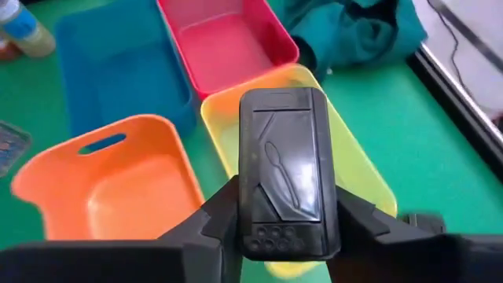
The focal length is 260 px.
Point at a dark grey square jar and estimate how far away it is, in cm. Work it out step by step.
Position in the image: (287, 168)
Endpoints: (286, 88), (290, 260)
Apparent span = √((290 - 286)² + (260 - 88)²) = 172 px
Physical span ≈ 5.7 cm
Distance from the camera = focal length × physical span / apparent span = 260 × 5.7 / 172 = 8.6 cm
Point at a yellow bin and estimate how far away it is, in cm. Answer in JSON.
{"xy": [361, 177], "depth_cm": 25.8}
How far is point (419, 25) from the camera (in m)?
0.324
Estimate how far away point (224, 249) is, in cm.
6.5
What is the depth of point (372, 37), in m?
0.323
